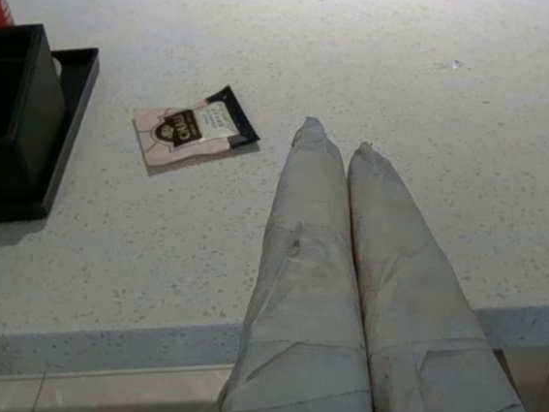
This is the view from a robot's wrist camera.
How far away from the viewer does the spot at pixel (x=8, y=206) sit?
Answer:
Approximately 43.4 cm
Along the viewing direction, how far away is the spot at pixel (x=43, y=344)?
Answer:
Approximately 36.6 cm
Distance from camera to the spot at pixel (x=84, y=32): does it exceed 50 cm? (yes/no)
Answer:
Yes
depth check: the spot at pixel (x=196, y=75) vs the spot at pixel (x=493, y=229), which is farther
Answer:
The spot at pixel (x=196, y=75)
